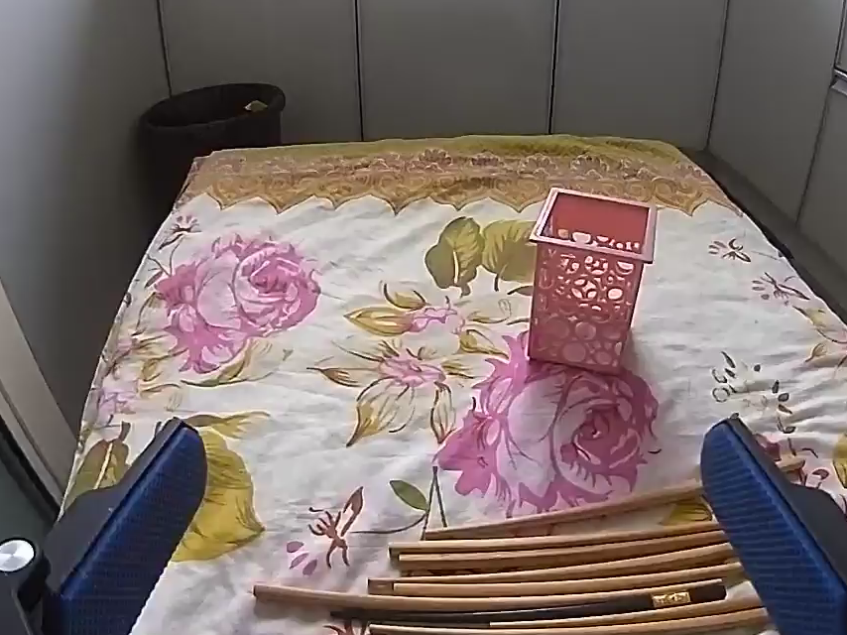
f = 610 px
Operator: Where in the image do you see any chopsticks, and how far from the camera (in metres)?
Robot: column 556, row 577, 0.280 meters
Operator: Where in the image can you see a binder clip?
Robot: This image doesn't seem to have a binder clip in it.
